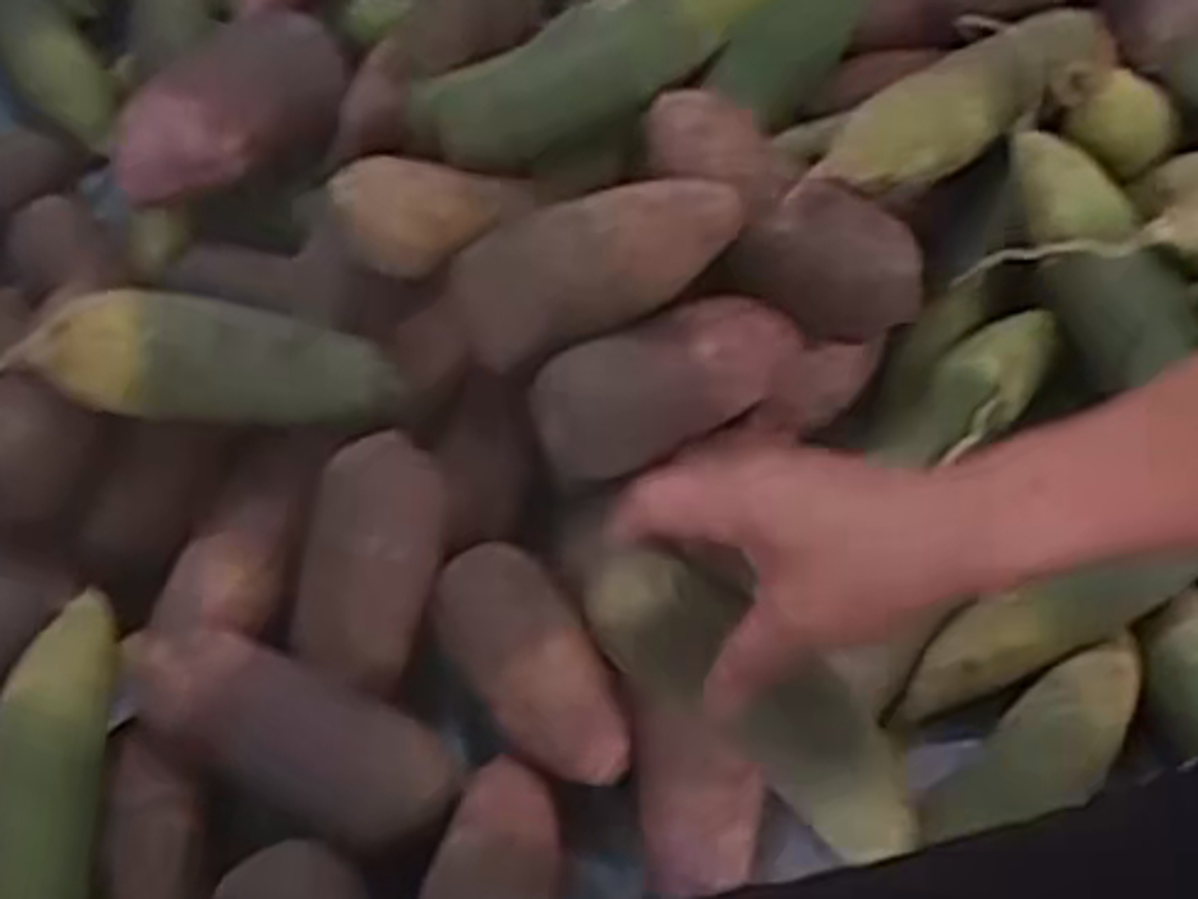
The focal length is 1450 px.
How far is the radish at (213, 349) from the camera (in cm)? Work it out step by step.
Edge pixels: (24, 347), (401, 378)
Real size ≈ 19.8 cm
Apparent size = √((401 - 24)² + (378 - 347)²) = 378 px
Distance from the camera = focal length · real size / apparent size = 1450 · 19.8 / 378 = 76.0 cm
